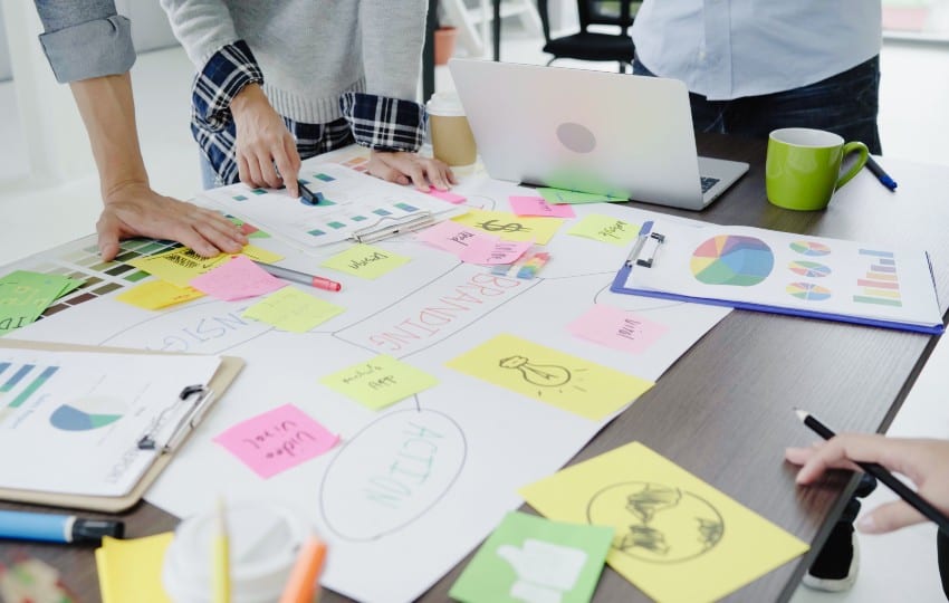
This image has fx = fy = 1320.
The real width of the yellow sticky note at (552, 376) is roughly 5.4 in.
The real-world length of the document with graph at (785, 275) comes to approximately 10.6 in.
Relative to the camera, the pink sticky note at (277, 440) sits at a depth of 36.2 in.
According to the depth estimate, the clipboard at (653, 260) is 46.1 in from the camera.
